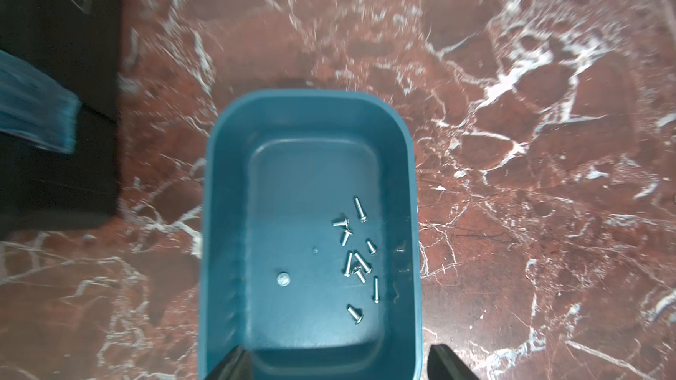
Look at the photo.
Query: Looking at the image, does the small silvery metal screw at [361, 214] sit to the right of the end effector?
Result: yes
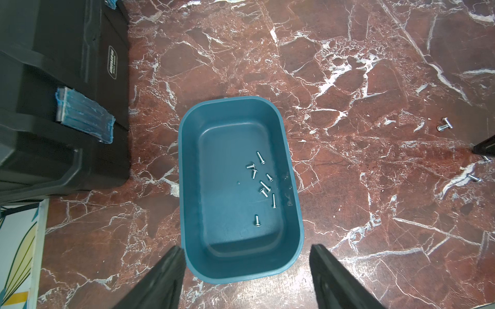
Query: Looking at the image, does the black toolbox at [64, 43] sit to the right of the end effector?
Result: no
